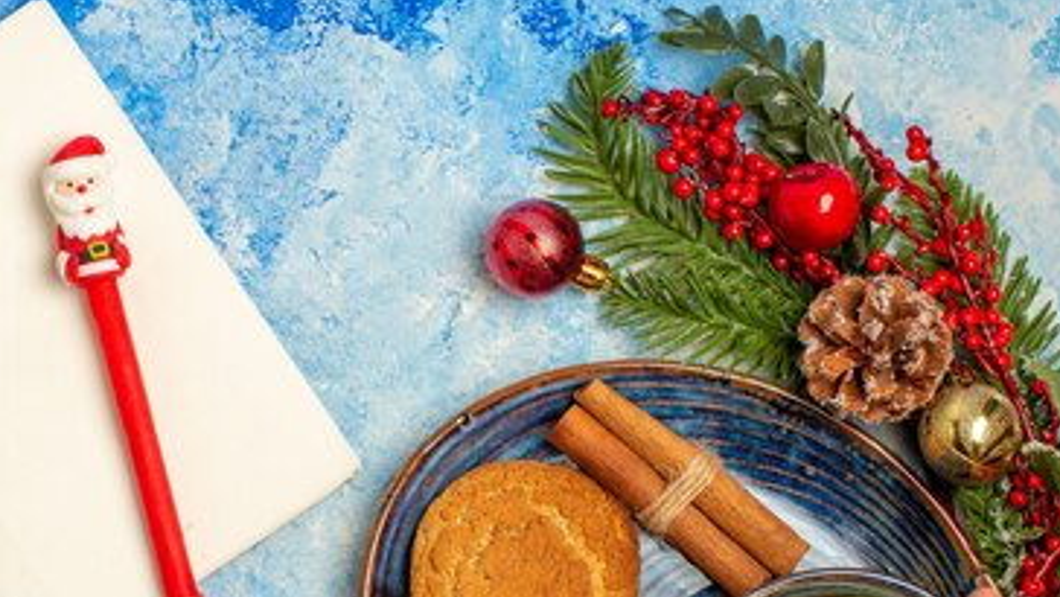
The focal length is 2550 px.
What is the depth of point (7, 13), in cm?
96.5
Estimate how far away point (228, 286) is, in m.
0.956
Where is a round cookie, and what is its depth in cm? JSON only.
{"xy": [522, 575], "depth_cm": 90.4}
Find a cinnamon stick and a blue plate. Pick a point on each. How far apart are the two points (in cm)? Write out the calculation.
Cinnamon stick: at (712, 496), depth ≈ 92.2 cm
Blue plate: at (674, 589), depth ≈ 93.6 cm
Difference in the image plane ≈ 3.7 cm
Depth difference = 93.6 − 92.2 = 1.4 cm
Distance = √(difference in the image plane² + depth difference²) = √(3.7² + 1.4²) = 4.0 cm
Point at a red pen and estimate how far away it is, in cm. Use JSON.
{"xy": [112, 324], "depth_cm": 93.5}
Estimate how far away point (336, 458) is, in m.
0.952
